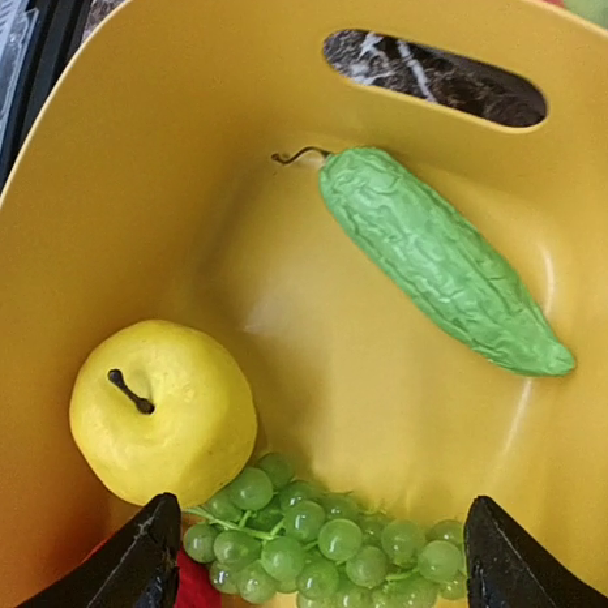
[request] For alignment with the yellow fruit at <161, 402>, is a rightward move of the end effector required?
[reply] no
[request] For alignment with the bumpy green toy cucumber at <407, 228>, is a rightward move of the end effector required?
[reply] yes
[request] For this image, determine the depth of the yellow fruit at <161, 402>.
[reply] In this image, the depth of the yellow fruit at <161, 402> is roughly 15.1 cm.
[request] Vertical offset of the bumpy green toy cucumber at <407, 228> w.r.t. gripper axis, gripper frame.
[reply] The vertical component of the bumpy green toy cucumber at <407, 228>'s offset from the gripper axis, in the wrist image, is 3.8 cm up.
